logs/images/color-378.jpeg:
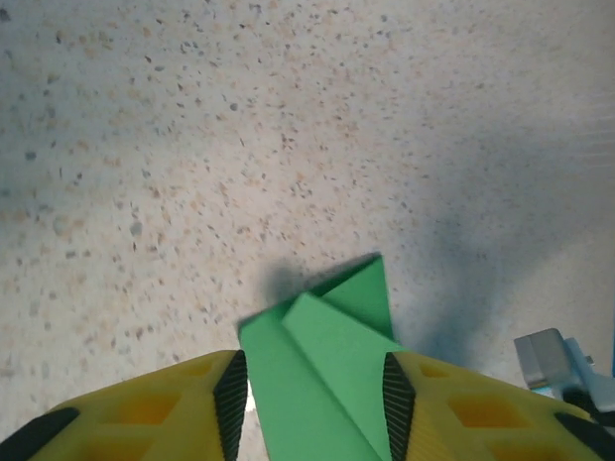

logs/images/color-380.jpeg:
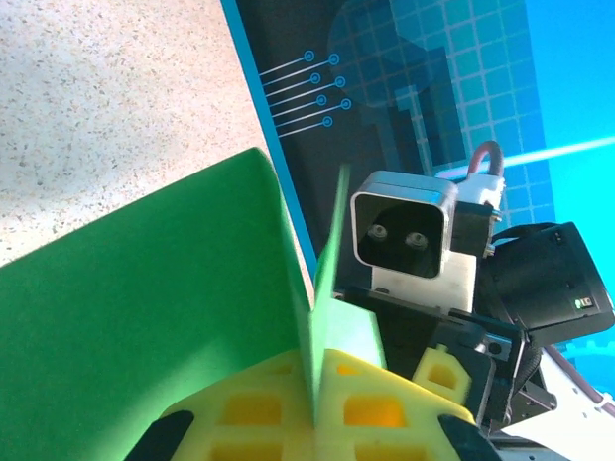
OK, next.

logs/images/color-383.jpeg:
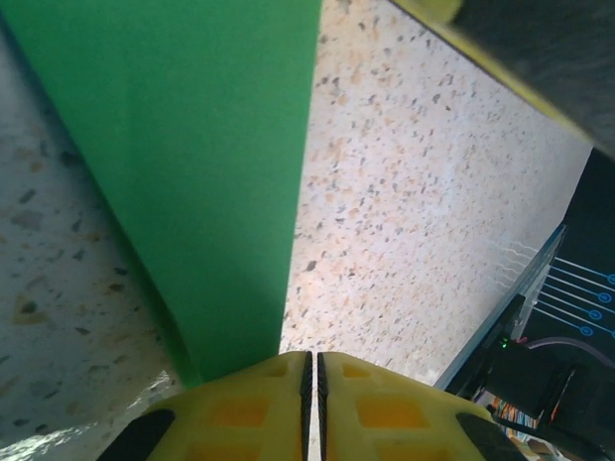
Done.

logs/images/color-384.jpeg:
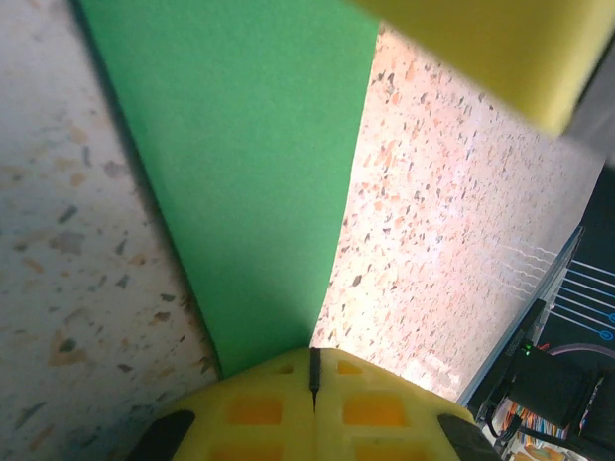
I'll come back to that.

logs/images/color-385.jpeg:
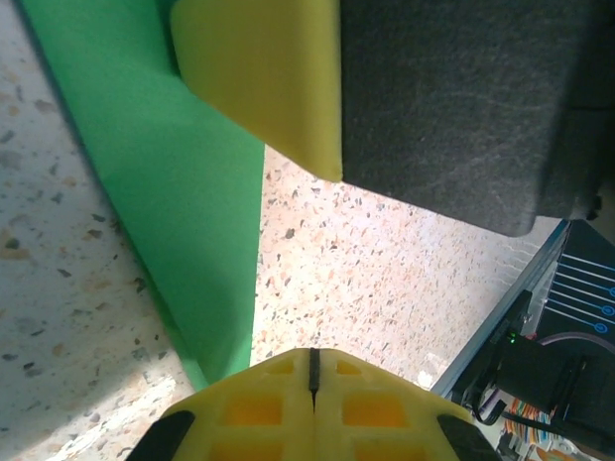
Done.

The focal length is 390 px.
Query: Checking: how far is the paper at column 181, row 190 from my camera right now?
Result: about 8.4cm
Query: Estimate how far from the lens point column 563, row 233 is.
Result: about 59.6cm
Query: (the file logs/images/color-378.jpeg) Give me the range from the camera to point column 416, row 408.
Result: about 6.9cm
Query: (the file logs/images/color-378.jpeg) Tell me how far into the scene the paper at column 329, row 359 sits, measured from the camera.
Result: about 19.3cm
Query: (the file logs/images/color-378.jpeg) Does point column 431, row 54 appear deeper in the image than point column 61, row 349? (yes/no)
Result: yes
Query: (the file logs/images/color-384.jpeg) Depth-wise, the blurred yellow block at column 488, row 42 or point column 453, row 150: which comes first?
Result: the blurred yellow block at column 488, row 42
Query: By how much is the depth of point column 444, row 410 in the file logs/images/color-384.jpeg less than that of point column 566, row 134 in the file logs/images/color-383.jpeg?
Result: 26.5cm
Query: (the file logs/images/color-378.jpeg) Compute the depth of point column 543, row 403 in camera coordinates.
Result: about 6.4cm
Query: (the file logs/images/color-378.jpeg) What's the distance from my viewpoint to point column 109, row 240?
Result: about 13.5cm
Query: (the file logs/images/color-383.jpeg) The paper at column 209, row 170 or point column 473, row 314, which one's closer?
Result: the paper at column 209, row 170
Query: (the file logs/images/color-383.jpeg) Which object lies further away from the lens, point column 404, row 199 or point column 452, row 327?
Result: point column 452, row 327
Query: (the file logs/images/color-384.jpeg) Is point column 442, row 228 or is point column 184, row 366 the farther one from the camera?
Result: point column 442, row 228
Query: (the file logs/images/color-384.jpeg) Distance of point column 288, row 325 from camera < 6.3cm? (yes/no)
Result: no
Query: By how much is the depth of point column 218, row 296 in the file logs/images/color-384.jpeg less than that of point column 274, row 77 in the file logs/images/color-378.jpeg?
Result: 10.7cm
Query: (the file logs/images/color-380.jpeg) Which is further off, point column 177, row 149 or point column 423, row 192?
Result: point column 177, row 149
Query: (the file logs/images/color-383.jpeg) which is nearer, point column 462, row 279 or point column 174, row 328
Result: point column 174, row 328
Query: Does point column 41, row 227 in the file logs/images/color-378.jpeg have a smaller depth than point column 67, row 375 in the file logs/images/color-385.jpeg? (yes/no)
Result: no
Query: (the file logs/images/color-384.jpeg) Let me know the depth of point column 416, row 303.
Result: about 14.2cm
